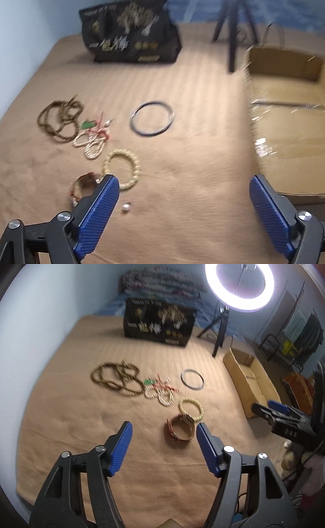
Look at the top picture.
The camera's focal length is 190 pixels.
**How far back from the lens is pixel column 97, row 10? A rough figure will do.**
about 36cm

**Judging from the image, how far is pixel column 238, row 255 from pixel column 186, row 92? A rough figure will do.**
about 27cm

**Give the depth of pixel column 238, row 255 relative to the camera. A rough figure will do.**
about 18cm

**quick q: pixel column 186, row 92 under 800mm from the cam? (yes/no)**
yes

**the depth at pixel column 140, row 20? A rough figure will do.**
about 35cm

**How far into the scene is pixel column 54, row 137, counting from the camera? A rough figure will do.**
about 34cm

